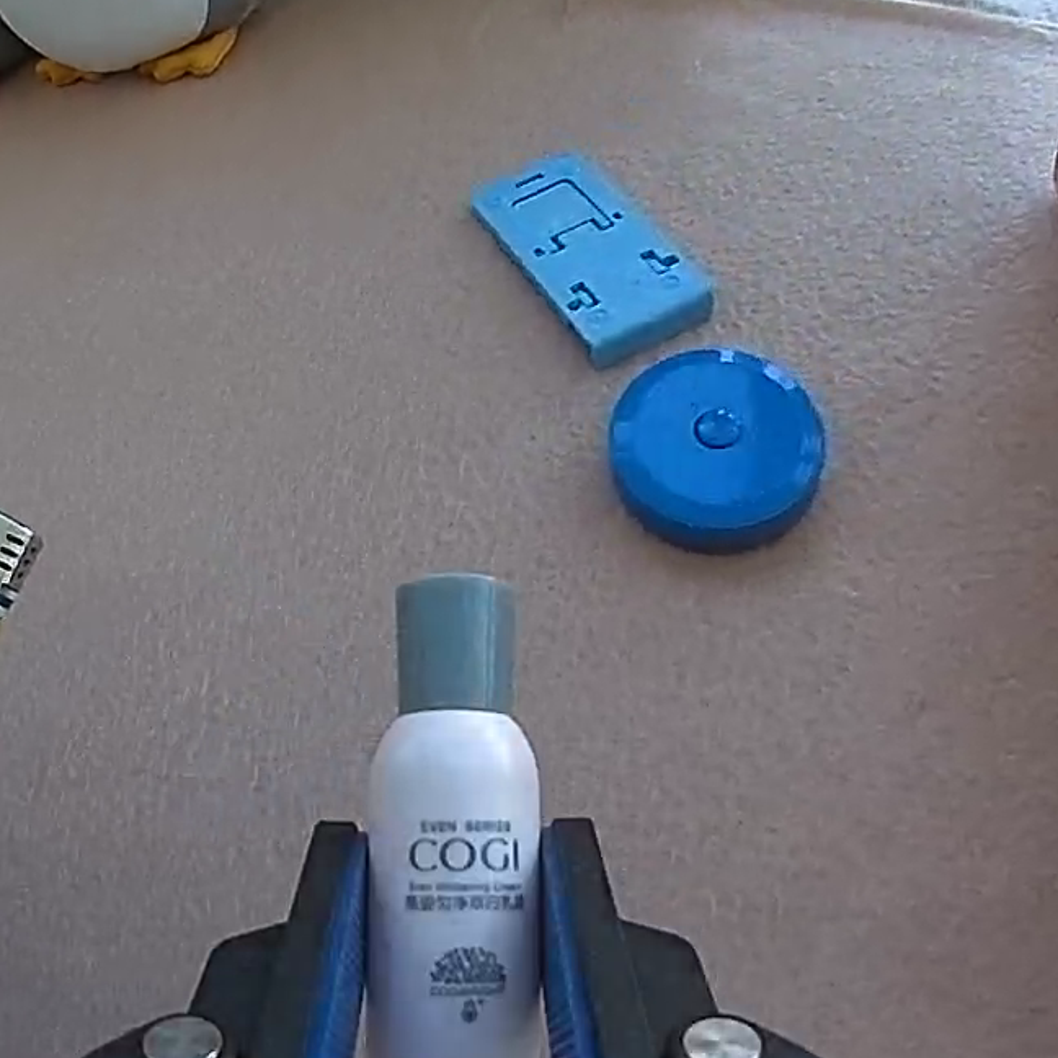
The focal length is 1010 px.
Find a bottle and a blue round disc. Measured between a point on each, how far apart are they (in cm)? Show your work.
Bottle: at (457, 797), depth ≈ 11.0 cm
Blue round disc: at (711, 436), depth ≈ 21.8 cm
Gap across the image ≈ 8.1 cm
Depth gap = 21.8 - 11.0 = 10.8 cm
Total distance = √(gap across the image² + depth gap²) = √(8.1² + 10.8²) = 13.5 cm
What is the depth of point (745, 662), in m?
0.208
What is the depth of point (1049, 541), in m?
0.202
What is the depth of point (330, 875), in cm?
10.5
